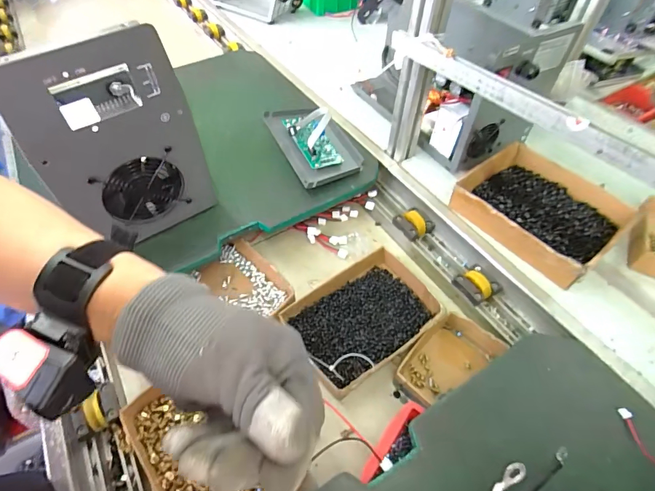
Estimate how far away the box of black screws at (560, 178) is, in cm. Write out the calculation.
Edges: (480, 163), (604, 253)
Real size ≈ 25.0 cm
Size in pixels = sqrt((604 - 480)^2 + (253 - 163)^2) = 153 px
Focal length ≈ 390 px
Distance = focal length * real size / size in pixels = 390 * 25.0 / 153 = 63.7 cm
